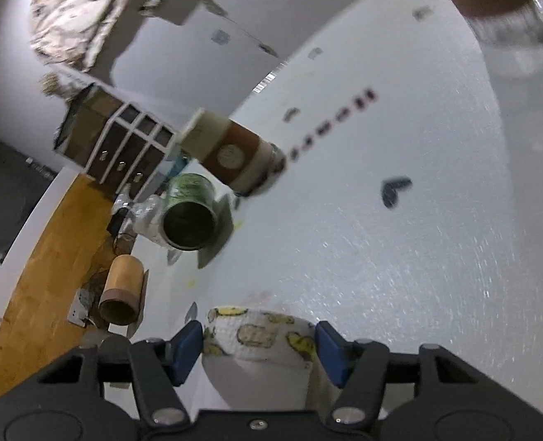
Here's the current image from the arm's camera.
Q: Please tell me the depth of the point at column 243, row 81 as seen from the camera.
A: I'd say 1.161 m.
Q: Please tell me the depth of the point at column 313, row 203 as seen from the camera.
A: It's 0.259 m away.
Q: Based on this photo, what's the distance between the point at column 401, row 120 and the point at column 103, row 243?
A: Close to 1.445 m.
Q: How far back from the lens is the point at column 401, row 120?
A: I'd estimate 0.224 m.
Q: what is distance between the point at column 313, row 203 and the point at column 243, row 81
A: Just about 1.069 m.
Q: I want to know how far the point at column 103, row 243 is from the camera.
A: Looks like 1.328 m.
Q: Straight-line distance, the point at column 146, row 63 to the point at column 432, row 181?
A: ~1.257 m
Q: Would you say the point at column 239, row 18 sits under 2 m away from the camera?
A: Yes.
